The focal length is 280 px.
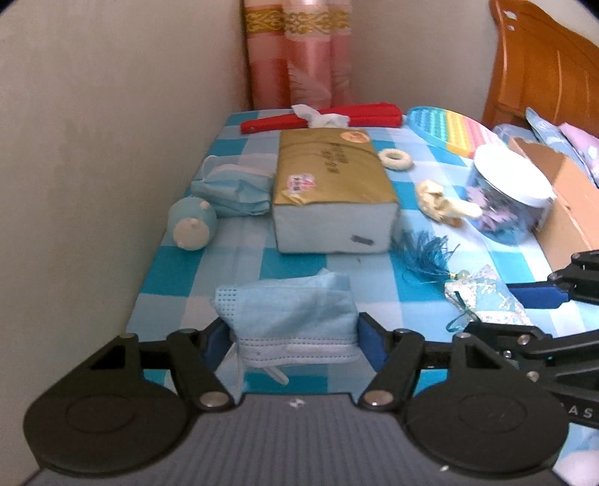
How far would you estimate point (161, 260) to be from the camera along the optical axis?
9.57 inches

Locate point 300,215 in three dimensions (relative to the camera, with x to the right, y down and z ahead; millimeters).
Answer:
(3, -27, 208)

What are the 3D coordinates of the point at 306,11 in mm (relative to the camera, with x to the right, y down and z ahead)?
(17, -444, 372)

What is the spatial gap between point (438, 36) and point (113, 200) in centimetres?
124.7

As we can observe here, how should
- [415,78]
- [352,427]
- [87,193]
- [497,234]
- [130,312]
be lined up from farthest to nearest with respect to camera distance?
1. [415,78]
2. [497,234]
3. [130,312]
4. [87,193]
5. [352,427]

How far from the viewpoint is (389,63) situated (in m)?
0.905

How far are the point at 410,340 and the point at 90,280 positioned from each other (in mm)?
198

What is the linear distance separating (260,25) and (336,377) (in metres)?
0.639

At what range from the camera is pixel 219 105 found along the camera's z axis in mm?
412

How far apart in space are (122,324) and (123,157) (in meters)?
0.138

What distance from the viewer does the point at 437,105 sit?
1009 mm

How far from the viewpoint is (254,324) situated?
0.123 m

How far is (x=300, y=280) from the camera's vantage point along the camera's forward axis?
138 millimetres

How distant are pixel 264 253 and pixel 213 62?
33.4cm

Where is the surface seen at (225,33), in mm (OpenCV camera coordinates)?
(-127, -390, 374)

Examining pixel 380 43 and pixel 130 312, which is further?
pixel 380 43

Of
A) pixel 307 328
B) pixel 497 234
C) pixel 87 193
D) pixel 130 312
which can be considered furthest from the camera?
pixel 497 234

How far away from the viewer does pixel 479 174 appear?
23.5cm

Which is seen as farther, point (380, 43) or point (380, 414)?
point (380, 43)

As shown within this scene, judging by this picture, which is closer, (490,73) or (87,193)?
(87,193)

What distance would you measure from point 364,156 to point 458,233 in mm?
127

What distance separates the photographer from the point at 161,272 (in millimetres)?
233

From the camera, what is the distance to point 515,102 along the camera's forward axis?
75.5 cm
